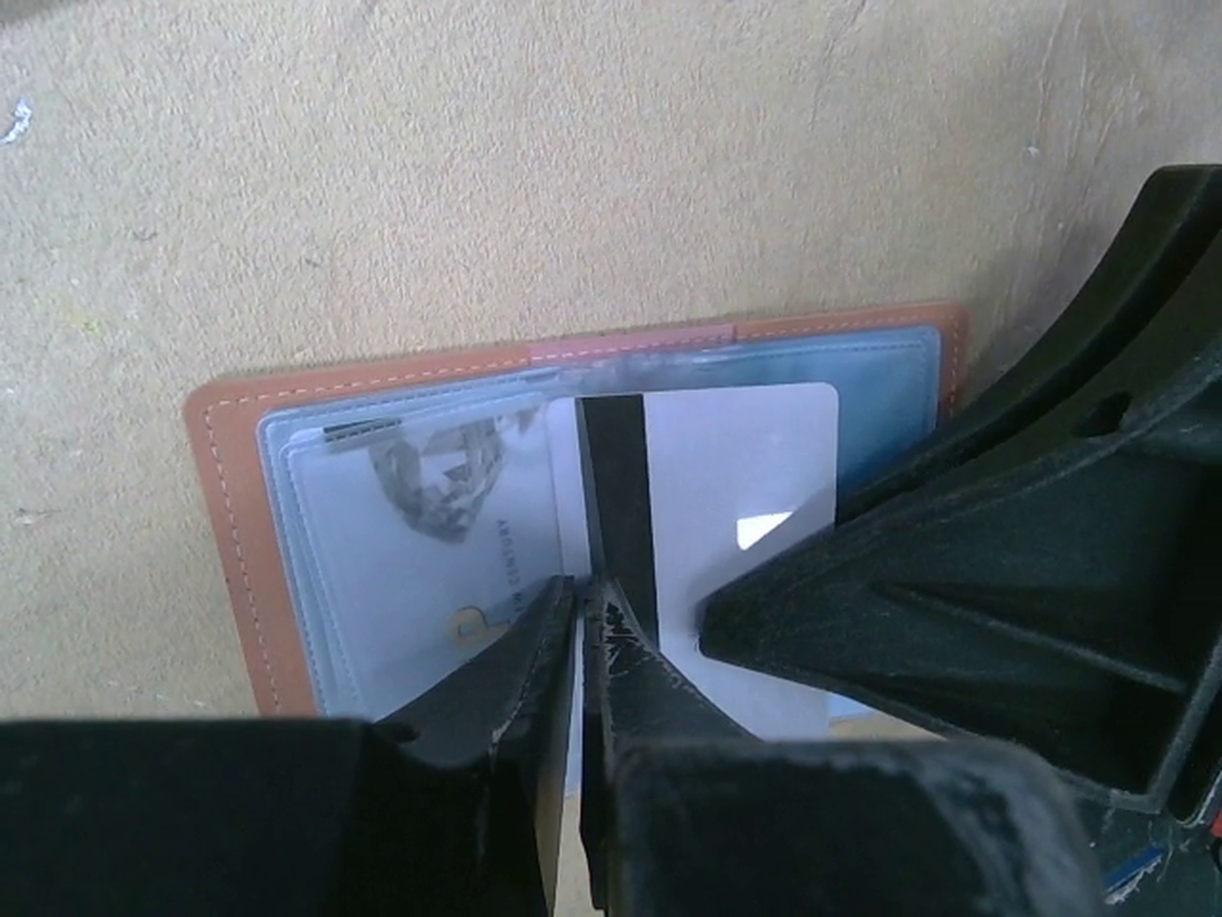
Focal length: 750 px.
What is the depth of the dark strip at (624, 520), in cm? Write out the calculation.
Real span ≈ 1.2 cm
Opposite edges: (588, 523), (649, 519)
Span in the image = √((649 - 588)² + (523 - 519)²) = 61 px
Distance from the camera = focal length × real span / span in the image = 750 × 1.2 / 61 = 14.8 cm
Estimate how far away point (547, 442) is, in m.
0.141
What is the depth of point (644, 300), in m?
0.145
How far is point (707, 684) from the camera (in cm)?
16.3
